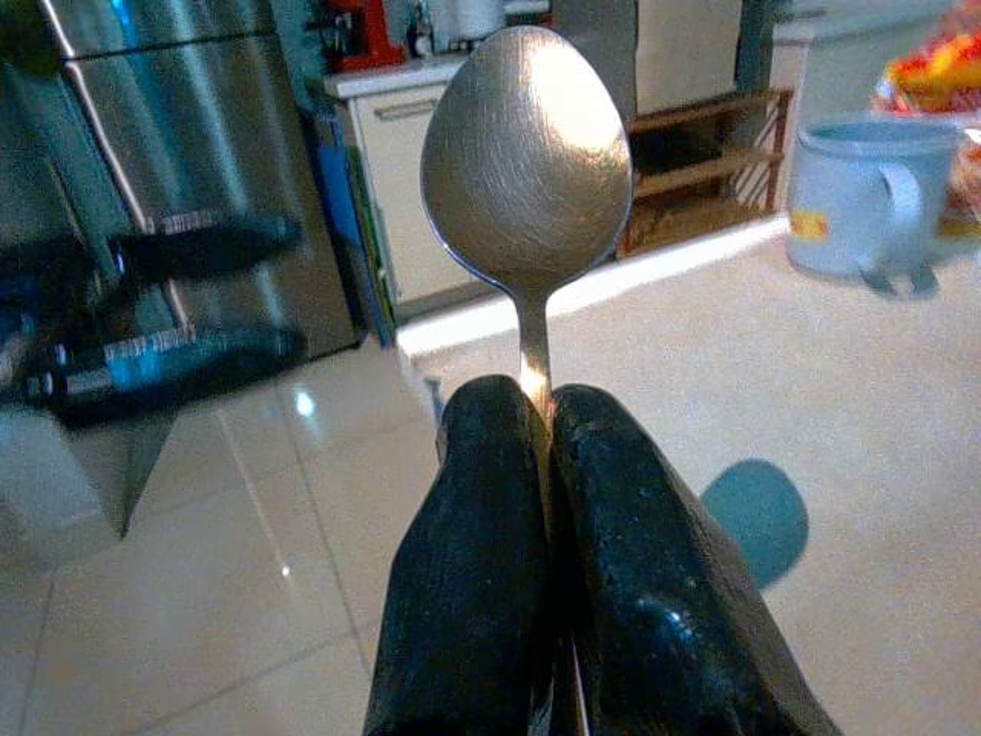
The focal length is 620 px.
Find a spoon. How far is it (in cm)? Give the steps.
Location: (529, 157)
Opposite edges: (462, 263), (631, 169)
Span in pixels = sqrt((631 - 462)**2 + (263 - 169)**2) = 193 px
True span ~ 3.9 cm
Distance from the camera = focal length * true span / span in pixels = 620 * 3.9 / 193 = 12.5 cm
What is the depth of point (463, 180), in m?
0.12
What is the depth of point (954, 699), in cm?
15.4
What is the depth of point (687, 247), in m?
0.44
